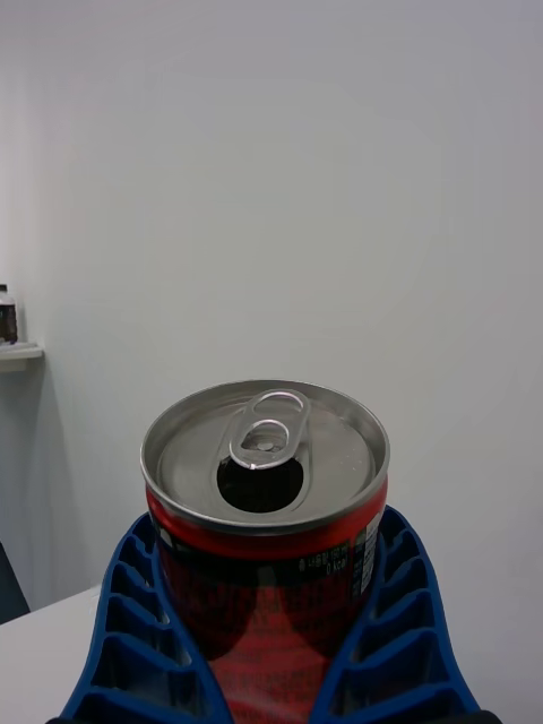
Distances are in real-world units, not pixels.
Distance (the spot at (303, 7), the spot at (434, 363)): 36 centimetres
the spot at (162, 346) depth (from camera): 69 centimetres
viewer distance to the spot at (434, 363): 35 centimetres
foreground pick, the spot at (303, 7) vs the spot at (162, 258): the spot at (303, 7)
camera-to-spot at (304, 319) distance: 46 centimetres
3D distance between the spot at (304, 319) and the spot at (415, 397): 14 centimetres
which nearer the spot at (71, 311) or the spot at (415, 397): the spot at (415, 397)
